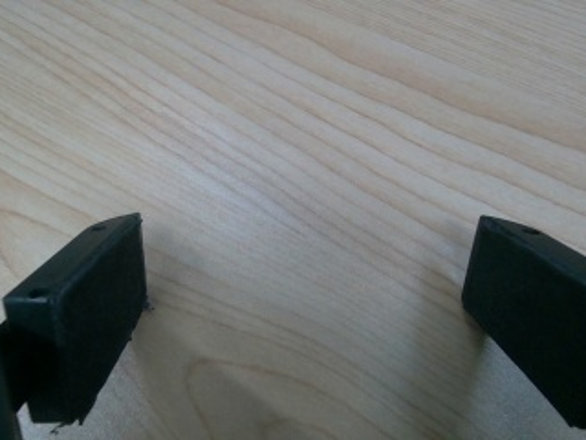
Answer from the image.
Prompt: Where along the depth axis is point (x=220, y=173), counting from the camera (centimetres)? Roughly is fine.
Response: 12 centimetres

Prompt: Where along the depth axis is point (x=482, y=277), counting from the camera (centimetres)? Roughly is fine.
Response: 9 centimetres

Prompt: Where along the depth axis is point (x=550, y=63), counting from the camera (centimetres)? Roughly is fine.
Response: 15 centimetres

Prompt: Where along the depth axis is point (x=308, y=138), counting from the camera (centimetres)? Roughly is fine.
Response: 13 centimetres

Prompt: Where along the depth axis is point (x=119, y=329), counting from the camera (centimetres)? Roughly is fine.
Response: 8 centimetres

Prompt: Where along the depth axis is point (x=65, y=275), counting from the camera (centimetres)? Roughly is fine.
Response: 6 centimetres

